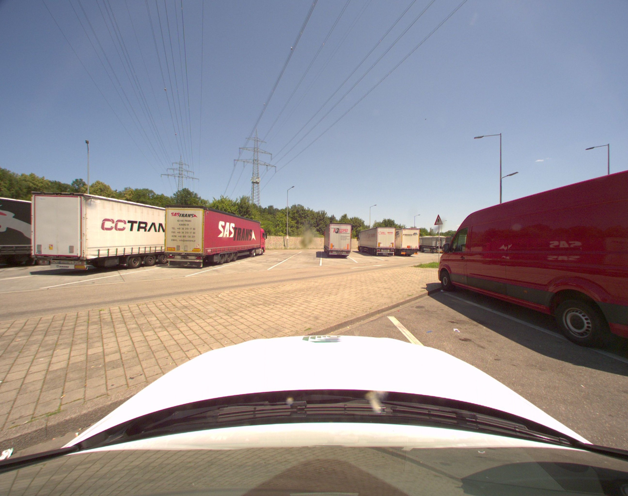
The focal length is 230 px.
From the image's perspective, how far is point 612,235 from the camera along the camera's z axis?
3187 mm

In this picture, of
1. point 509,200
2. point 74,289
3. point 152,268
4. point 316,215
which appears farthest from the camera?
point 316,215

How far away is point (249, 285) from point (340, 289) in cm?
355

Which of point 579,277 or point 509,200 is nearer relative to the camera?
point 579,277

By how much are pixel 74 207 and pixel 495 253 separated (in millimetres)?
17096

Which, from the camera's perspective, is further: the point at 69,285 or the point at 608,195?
the point at 69,285

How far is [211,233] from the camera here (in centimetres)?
1557

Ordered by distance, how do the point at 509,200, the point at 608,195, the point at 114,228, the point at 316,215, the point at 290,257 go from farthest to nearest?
the point at 316,215
the point at 290,257
the point at 114,228
the point at 509,200
the point at 608,195

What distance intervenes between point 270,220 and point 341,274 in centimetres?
4262

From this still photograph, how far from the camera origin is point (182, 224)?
15.2 meters

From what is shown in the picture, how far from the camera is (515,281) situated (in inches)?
192

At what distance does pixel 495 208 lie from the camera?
18.6 feet

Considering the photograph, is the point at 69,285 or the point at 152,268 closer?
the point at 69,285

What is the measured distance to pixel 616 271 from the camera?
3093mm

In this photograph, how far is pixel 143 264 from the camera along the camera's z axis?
15630 mm

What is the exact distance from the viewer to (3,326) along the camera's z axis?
4.03 metres

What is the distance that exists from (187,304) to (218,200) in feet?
146

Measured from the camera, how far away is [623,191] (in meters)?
3.11

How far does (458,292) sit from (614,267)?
15.3ft

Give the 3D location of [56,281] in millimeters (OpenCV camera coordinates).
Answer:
(-11632, 1514, 10451)

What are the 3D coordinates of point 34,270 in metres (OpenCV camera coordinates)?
(-15.94, 1.34, 13.16)

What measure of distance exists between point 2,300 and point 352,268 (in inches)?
566

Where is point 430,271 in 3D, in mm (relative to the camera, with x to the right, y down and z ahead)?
(6090, 1333, 12766)
